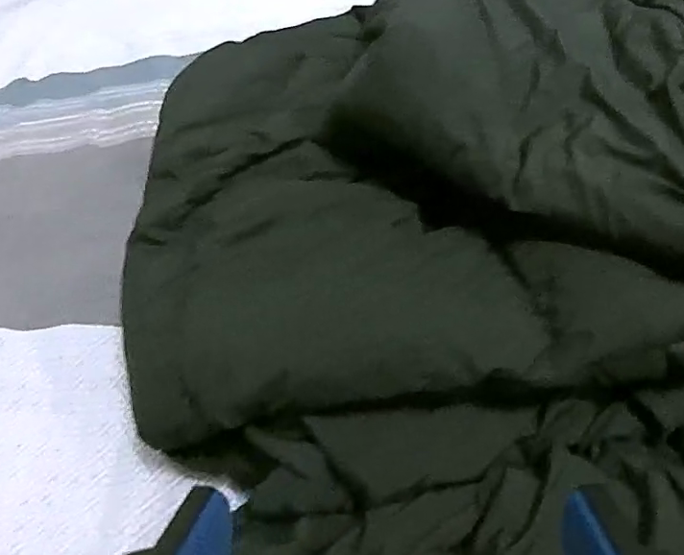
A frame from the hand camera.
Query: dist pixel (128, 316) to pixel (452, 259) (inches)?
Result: 5.4 inches
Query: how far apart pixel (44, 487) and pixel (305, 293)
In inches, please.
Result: 6.6 inches
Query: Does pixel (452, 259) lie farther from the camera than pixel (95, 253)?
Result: No
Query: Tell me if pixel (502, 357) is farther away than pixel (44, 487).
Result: No
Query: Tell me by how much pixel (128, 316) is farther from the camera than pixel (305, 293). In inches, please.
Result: 1.3 inches
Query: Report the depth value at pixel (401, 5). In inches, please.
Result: 9.6 inches
